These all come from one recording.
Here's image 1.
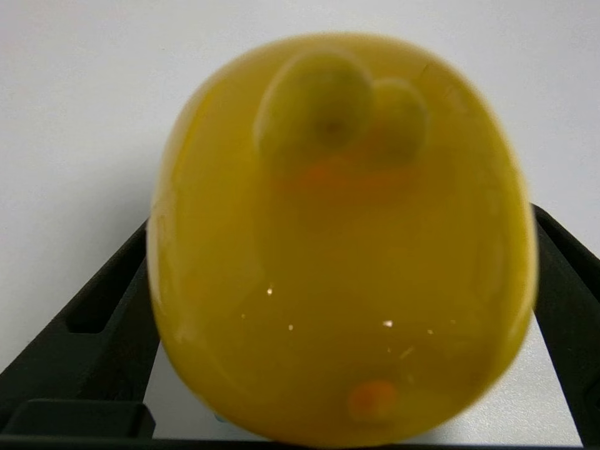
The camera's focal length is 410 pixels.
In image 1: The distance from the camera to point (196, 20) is 19.8cm.
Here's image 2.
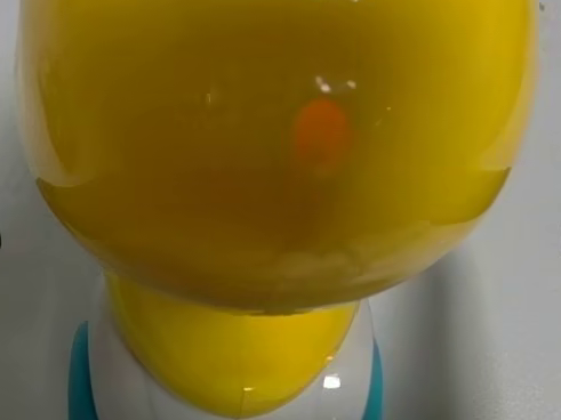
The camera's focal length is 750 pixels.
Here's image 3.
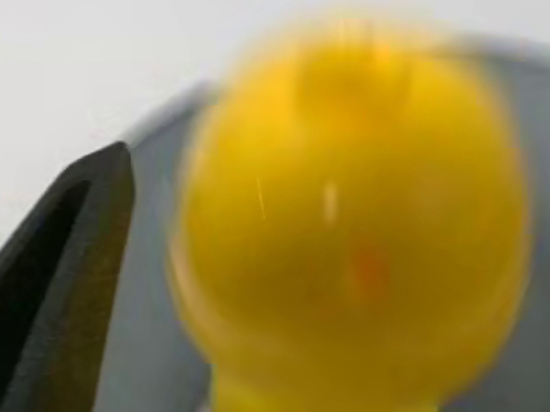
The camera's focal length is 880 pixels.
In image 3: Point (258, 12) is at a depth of 35.3cm.
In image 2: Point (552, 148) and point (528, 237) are 2.6cm apart.
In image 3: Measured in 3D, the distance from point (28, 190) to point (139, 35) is 8.3cm.
